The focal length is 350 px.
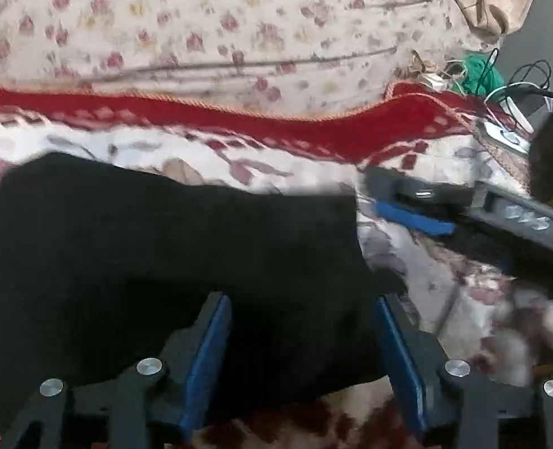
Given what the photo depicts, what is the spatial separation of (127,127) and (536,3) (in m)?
1.160

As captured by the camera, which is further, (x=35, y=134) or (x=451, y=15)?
(x=451, y=15)

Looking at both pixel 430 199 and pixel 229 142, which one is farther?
pixel 229 142

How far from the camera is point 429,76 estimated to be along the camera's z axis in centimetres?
57.1

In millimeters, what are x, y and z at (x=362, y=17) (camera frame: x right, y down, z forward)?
(152, -383, 541)

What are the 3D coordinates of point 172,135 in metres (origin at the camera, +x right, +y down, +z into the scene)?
(-0.115, -0.097, 0.360)

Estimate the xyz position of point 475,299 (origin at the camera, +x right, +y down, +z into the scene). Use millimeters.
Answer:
(215, 83, 325)

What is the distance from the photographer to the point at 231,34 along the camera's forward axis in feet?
1.494

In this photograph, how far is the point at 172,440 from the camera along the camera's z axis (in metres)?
0.066

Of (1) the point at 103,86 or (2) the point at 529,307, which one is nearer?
(2) the point at 529,307

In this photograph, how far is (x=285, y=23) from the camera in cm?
48.7

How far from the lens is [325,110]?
0.553 meters

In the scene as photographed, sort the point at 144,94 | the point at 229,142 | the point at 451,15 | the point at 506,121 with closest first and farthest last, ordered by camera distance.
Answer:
1. the point at 229,142
2. the point at 144,94
3. the point at 506,121
4. the point at 451,15

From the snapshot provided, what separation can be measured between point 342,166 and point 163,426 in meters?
0.425

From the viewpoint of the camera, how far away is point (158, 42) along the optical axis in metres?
0.418

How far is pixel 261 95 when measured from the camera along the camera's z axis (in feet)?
1.663

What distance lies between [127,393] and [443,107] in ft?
1.897

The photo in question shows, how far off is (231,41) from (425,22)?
41.1 cm

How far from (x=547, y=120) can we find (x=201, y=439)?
0.953 feet

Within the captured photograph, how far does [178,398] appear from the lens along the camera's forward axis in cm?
7.1

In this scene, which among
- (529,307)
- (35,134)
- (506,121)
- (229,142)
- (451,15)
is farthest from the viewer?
(451,15)

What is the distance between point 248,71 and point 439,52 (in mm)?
417

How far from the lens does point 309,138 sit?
0.507m
